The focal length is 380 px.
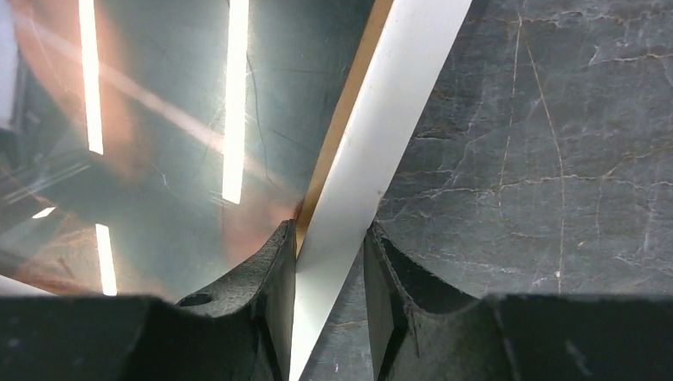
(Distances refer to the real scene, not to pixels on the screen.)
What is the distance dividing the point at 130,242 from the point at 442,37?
163mm

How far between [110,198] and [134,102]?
0.166 ft

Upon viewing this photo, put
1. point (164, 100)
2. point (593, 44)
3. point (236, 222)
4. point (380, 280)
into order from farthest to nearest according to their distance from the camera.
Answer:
1. point (236, 222)
2. point (164, 100)
3. point (593, 44)
4. point (380, 280)

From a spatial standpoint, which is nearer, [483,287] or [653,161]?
[653,161]

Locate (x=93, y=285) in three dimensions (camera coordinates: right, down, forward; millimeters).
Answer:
(-128, 50, 197)

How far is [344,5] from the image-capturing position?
12.4cm

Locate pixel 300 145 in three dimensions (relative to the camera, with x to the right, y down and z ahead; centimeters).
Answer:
(-1.4, -1.8, 14.8)

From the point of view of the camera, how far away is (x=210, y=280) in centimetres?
18.2

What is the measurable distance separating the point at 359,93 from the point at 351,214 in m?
0.04

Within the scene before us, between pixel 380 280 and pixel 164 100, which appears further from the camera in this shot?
pixel 164 100

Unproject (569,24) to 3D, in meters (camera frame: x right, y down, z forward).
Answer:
(0.076, -0.054, 0.120)

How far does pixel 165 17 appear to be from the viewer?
0.13 m

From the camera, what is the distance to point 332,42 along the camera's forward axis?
129 millimetres

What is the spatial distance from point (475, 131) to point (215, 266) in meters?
0.13

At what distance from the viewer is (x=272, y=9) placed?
127 mm

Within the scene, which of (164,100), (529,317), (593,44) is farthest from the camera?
(164,100)

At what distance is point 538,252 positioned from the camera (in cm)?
15.7

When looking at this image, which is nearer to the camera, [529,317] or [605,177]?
[529,317]

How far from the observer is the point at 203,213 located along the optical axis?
165mm

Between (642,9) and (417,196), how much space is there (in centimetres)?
9.4

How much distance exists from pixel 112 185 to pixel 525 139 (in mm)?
173

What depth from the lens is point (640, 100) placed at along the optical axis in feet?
0.42

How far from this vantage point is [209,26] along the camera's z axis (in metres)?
0.13
